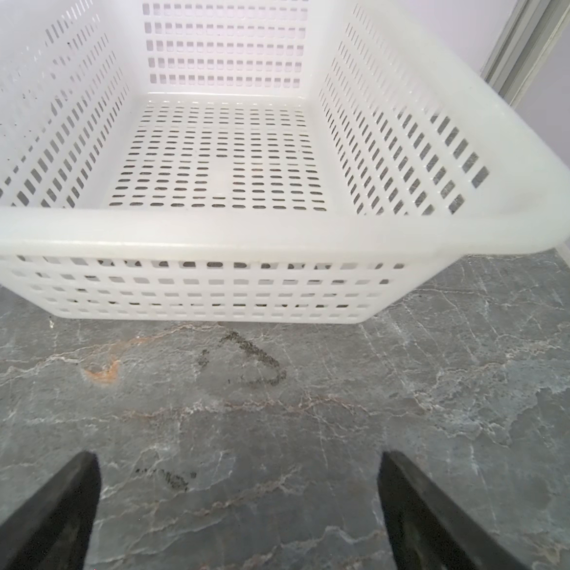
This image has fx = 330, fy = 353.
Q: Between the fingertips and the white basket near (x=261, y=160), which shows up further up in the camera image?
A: the white basket near (x=261, y=160)
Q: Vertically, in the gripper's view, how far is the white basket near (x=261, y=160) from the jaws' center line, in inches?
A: 1.8 inches up
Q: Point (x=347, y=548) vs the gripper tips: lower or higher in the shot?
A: lower
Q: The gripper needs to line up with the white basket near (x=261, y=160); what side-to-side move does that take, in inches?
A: 0.9 inches to the right
